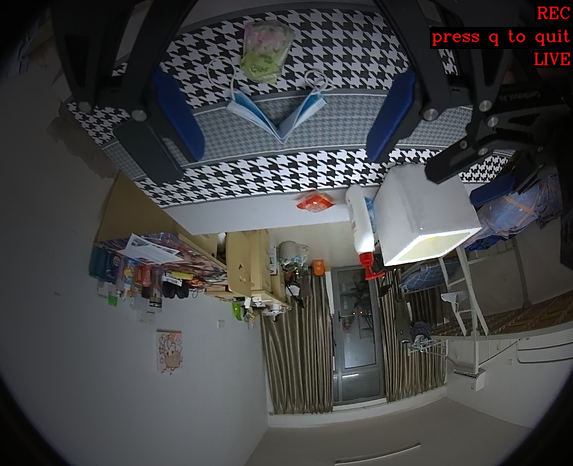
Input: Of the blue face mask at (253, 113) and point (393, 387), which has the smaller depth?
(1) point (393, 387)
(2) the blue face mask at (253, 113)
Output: 2
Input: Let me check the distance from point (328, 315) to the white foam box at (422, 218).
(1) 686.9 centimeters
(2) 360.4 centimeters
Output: 2
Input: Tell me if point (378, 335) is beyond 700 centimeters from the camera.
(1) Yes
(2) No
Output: 2
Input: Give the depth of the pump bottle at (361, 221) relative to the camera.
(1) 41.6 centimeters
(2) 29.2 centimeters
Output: 1
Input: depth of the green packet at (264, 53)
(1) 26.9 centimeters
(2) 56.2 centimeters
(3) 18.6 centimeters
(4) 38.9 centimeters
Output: 3
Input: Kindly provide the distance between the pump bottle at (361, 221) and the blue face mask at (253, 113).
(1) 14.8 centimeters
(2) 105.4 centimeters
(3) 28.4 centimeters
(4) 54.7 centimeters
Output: 3
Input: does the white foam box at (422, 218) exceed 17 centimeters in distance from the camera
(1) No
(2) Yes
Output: 2
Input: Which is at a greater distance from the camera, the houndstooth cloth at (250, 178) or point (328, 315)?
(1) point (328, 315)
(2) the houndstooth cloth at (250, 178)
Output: 1
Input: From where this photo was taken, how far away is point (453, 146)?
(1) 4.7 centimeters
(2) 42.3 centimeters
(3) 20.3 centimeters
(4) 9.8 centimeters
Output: 4
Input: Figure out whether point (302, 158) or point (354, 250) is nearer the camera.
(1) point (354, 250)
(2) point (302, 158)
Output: 2
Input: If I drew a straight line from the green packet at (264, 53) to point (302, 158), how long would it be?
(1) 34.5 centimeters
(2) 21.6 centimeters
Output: 2
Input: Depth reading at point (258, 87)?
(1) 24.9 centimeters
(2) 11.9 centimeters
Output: 1
